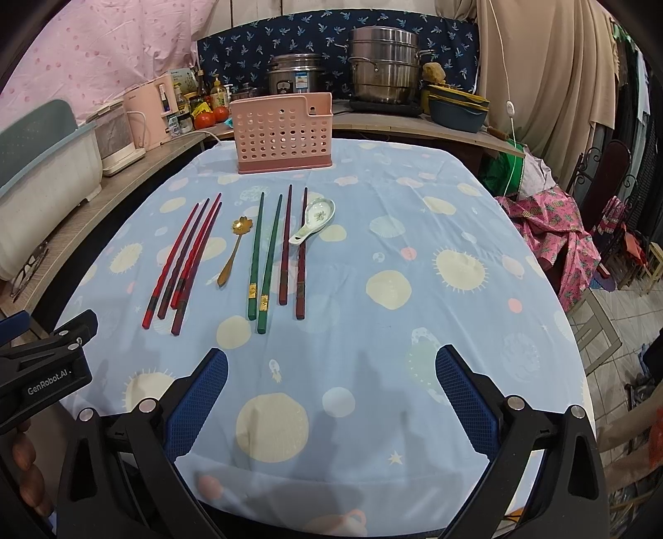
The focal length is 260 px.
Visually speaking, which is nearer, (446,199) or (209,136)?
(446,199)

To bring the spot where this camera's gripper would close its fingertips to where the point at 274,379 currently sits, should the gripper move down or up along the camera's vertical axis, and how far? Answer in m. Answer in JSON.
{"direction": "down", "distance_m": 0.041}

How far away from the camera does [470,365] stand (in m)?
0.187

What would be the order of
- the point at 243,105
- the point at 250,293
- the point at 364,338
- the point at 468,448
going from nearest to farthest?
the point at 468,448 → the point at 364,338 → the point at 250,293 → the point at 243,105

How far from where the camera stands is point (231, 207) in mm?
359

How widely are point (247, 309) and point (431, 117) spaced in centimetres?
94.4

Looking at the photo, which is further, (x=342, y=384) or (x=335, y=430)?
(x=342, y=384)

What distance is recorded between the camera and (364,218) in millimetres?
331

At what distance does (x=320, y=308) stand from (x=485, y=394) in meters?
0.174

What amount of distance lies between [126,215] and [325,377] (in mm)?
521

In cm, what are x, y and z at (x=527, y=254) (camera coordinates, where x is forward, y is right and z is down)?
(29.0, 27.9, -3.4)

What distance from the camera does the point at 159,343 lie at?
20.0 centimetres

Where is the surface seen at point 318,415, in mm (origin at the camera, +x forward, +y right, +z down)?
(165, -10, 97)

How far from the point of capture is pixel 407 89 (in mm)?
738

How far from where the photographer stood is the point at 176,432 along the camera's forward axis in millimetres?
60

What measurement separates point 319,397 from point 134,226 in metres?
0.415

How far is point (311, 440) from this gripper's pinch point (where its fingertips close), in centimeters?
7.9

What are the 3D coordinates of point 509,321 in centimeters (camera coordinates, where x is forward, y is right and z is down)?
(21.6, 18.0, 4.3)

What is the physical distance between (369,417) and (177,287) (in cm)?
23.0

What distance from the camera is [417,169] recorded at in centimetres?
46.8

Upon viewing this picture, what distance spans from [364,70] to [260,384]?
984 millimetres

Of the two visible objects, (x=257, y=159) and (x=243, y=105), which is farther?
(x=257, y=159)

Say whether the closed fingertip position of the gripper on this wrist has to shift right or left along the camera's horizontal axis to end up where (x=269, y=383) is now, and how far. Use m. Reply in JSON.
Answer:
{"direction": "left", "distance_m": 0.049}

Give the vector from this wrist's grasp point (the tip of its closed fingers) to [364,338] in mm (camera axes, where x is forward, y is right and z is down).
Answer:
(80, 25, 13)

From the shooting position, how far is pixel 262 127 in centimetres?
39.1

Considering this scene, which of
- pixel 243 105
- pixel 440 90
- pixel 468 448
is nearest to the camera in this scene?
pixel 468 448

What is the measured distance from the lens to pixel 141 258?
11.18 inches
